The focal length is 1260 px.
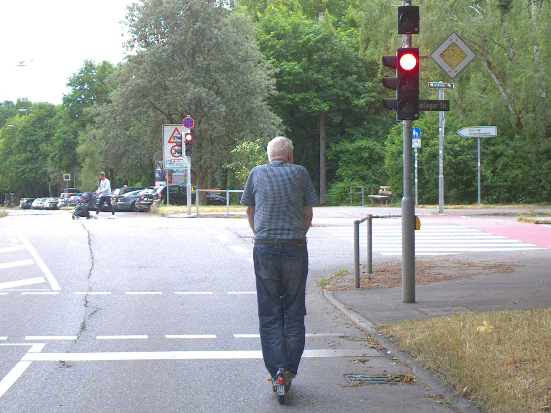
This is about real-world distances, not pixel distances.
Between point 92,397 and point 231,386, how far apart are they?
1.17 meters

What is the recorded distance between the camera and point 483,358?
9.57 metres

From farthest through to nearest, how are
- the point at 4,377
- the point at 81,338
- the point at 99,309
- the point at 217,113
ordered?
1. the point at 217,113
2. the point at 99,309
3. the point at 81,338
4. the point at 4,377

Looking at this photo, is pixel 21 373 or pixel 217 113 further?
pixel 217 113

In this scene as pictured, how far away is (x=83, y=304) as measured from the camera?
16.0 metres

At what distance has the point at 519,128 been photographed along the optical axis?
48331 millimetres

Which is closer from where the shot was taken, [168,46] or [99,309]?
[99,309]

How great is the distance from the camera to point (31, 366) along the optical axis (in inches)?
425

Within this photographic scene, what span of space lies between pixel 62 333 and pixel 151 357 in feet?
6.45

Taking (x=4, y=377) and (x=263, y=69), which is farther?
(x=263, y=69)

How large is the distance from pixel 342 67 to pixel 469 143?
18162 mm

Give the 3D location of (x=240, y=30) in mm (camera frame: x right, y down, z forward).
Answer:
(-1517, -7494, 53930)

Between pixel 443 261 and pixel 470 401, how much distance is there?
15.0 metres

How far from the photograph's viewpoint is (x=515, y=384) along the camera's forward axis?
8.63 meters

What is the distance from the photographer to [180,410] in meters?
8.81

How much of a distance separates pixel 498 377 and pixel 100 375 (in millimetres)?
3308

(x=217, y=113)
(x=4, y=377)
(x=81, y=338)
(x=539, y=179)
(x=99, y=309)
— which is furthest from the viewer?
(x=217, y=113)

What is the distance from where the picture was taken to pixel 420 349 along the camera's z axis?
11050 mm

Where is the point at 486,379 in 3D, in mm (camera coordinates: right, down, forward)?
(1478, 1203, 8844)

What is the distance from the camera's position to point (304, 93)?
210 ft

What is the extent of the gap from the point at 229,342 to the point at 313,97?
2039 inches

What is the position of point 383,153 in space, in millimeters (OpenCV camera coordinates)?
(5421, -2673, 63587)

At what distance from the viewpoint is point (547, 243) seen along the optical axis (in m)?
28.7
